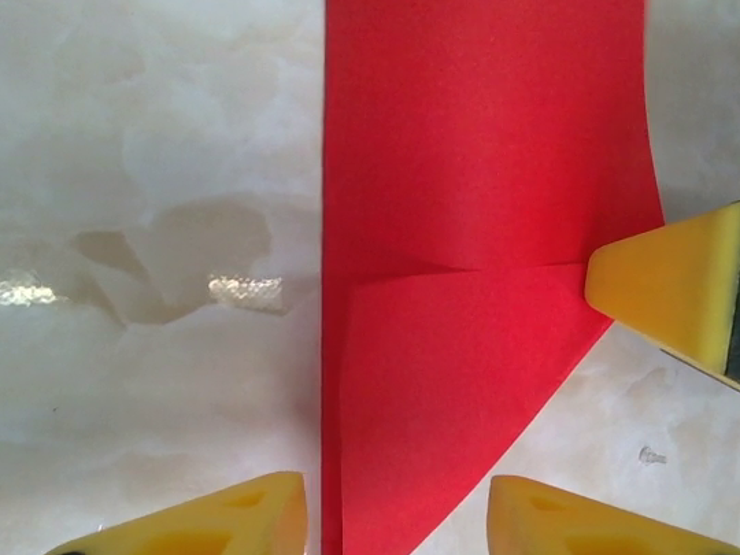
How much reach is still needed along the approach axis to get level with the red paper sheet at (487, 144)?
approximately 8.2 cm

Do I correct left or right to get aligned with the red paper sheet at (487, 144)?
right

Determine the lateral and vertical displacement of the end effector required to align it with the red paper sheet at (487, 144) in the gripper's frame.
2.4 cm to the right, 4.6 cm up

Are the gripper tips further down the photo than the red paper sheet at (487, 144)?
yes

